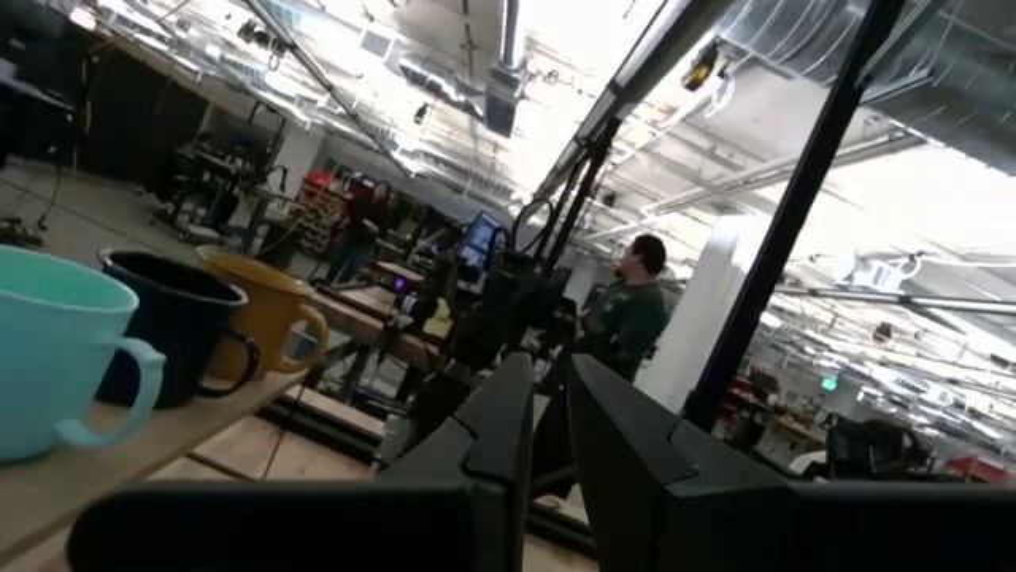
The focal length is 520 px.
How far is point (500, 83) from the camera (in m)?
4.82
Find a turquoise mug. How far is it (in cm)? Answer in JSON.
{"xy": [40, 318], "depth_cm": 23.9}
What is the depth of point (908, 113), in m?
2.48
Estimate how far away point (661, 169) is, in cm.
504.0
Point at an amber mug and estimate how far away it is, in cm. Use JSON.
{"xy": [277, 309], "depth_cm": 48.0}
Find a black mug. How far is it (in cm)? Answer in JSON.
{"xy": [188, 304], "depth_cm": 36.1}
